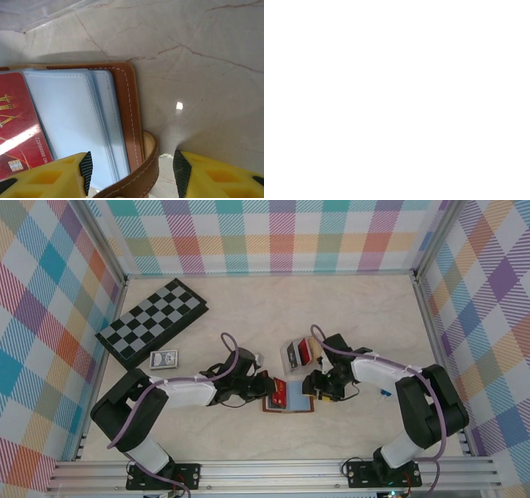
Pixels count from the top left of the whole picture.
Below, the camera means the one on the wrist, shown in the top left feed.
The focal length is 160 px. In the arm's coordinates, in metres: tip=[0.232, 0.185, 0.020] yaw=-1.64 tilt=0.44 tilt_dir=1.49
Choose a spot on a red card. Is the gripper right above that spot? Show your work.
Red card: pixel (16, 124)
Going straight down, the gripper lands at: (136, 153)
Offset right in the picture: about -0.092 m
Offset up in the picture: about 0.005 m
Picture right, in the arm's axes = (cos(yaw), sin(yaw)) = (cos(-1.64), sin(-1.64)) = (-0.069, -0.998)
Picture up, in the arm's axes = (-sin(yaw), cos(yaw)) = (0.998, -0.069)
Move = offset right * picture right + offset up * picture up = -0.092 * (-0.069, -0.998) + 0.005 * (0.998, -0.069) = (0.011, 0.091) m
Goal = tip + move = (0.232, 0.185) + (0.011, 0.091) = (0.243, 0.276) m
Distance to move = sqrt(0.011^2 + 0.091^2) = 0.092 m
Lined up (within 0.02 m)? 0.092 >= 0.02, so no
